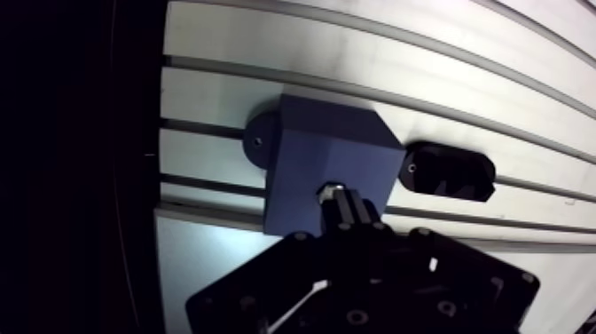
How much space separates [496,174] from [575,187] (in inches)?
6.09

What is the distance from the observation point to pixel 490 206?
30.3cm

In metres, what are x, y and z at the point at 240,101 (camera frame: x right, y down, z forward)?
(-0.033, -0.051, 0.248)

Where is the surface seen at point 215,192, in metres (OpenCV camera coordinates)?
(-0.060, 0.019, 0.286)

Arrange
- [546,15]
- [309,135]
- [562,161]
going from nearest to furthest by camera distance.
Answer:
[309,135] < [546,15] < [562,161]

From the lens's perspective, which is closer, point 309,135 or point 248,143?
point 309,135

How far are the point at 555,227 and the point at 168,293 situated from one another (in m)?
0.475

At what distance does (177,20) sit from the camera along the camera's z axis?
21.6 centimetres

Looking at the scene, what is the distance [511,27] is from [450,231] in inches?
8.17

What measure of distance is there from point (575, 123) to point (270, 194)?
0.324 meters

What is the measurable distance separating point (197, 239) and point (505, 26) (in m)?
0.325

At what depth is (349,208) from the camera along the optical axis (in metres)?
0.155

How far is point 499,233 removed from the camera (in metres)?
0.324

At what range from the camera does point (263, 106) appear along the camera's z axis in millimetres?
251

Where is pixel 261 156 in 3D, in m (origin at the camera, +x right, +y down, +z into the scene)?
(-0.018, -0.010, 0.258)

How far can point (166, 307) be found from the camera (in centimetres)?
34.3

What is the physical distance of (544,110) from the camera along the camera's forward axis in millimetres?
252

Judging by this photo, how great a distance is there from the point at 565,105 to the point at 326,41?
25.2 cm

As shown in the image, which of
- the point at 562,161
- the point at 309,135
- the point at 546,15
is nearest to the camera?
the point at 309,135

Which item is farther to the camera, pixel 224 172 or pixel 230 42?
pixel 224 172

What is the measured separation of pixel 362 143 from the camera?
19.1 centimetres

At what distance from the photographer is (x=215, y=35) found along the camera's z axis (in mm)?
223
